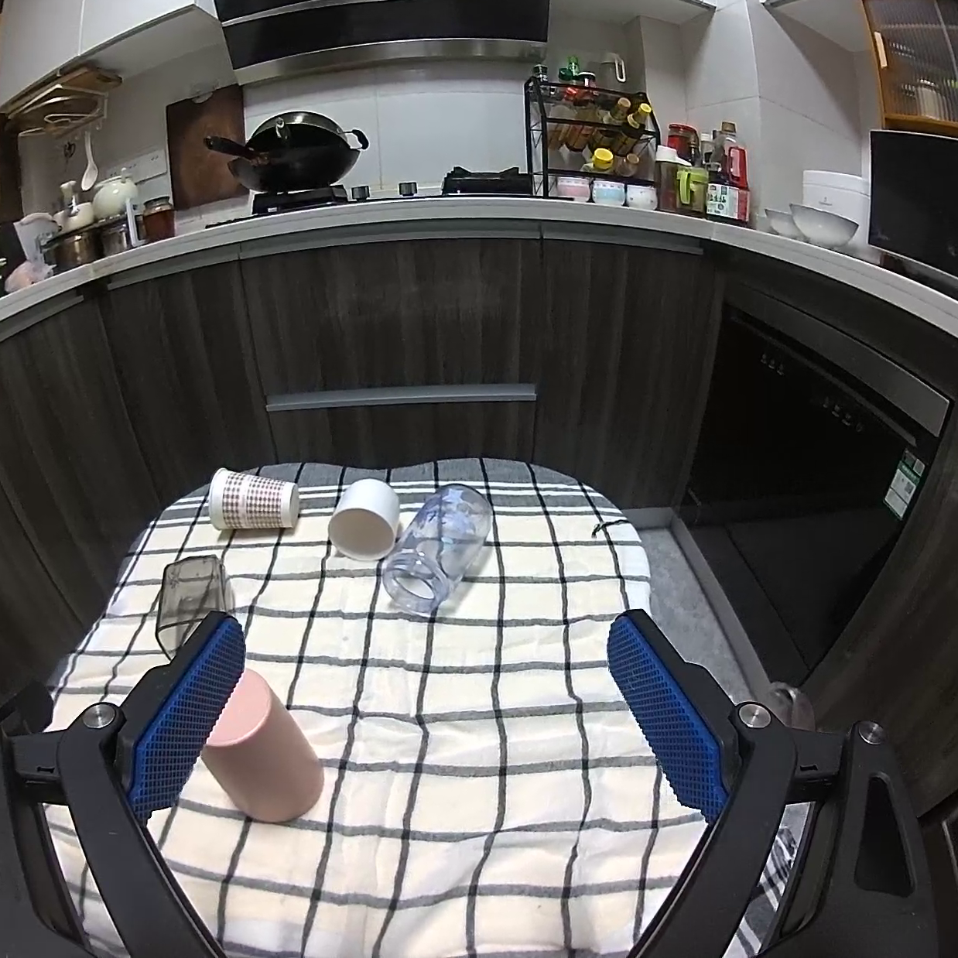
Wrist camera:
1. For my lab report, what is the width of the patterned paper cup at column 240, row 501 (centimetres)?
5.9 centimetres
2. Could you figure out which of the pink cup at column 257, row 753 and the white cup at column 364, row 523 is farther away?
the white cup
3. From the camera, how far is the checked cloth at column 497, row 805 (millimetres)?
268 millimetres
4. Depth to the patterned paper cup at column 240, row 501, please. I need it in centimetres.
50.2 centimetres
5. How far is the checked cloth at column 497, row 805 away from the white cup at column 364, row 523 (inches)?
11.3 inches
